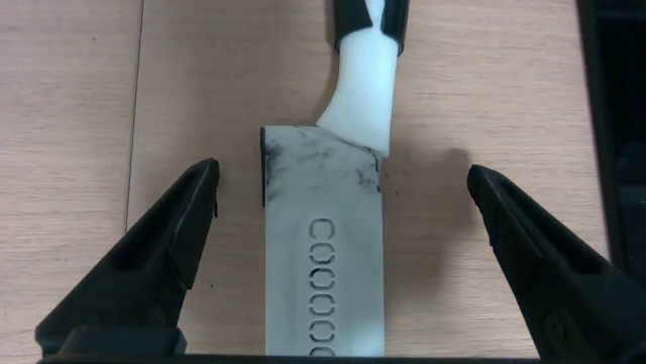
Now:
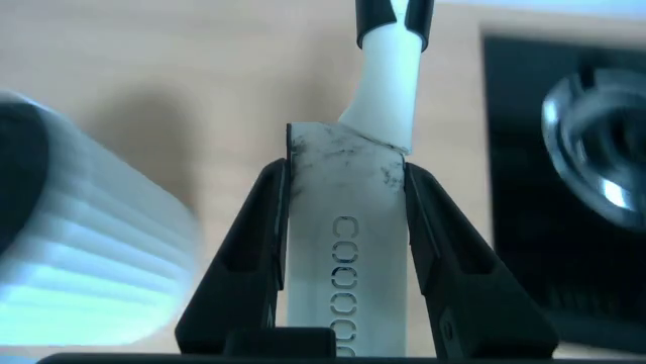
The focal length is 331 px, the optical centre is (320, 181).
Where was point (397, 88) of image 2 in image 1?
moved
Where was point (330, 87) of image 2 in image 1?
out of view
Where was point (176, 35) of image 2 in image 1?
out of view
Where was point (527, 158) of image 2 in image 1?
out of view
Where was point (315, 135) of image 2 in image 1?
moved
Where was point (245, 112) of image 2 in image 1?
out of view
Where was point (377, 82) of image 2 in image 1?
moved
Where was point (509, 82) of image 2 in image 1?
out of view
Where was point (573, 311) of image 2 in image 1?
out of view
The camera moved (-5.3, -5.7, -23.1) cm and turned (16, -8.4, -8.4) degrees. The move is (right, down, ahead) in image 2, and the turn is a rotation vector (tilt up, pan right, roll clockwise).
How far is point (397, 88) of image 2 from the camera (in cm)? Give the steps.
Match in image 1: it moved, so can't triangulate
Depth ≈ 13.5 cm
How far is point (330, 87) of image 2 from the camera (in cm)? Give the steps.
Match in image 1: out of view, so can't triangulate
Depth ≈ 51.0 cm
